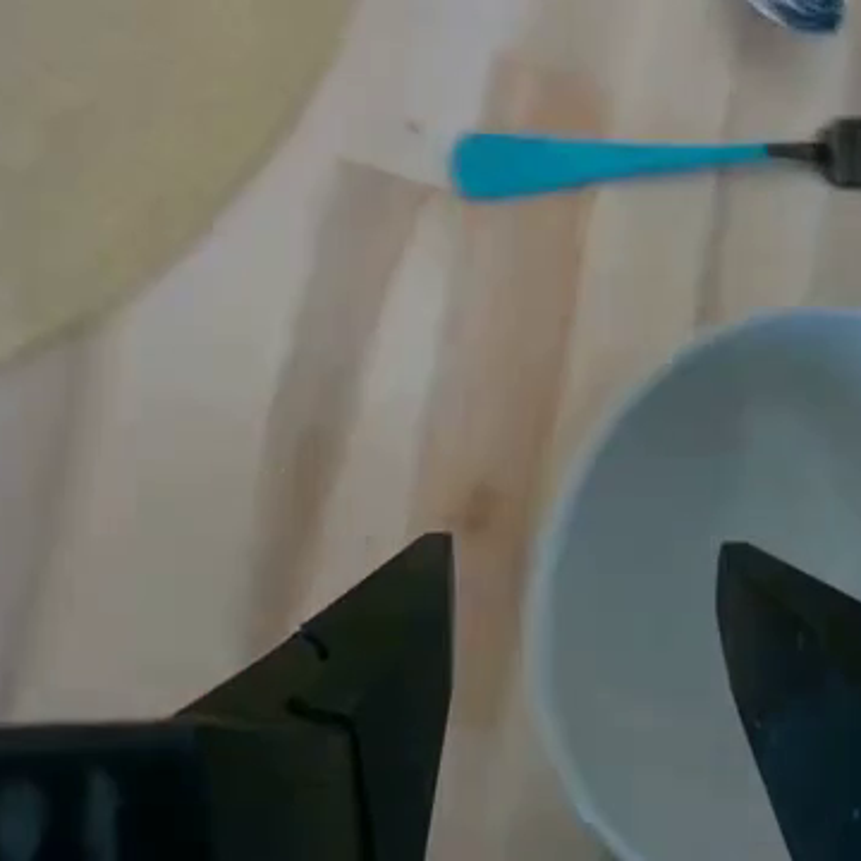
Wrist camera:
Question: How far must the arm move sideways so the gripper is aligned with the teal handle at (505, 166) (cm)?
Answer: Left: 1.7 centimeters.

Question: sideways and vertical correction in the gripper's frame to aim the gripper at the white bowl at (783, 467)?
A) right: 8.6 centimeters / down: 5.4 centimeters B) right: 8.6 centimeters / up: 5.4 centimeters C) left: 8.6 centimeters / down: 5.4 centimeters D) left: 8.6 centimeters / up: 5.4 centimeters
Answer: A

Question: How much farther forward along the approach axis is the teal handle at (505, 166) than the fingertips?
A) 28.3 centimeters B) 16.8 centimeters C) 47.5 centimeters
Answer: B

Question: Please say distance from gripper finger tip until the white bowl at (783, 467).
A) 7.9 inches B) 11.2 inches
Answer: A

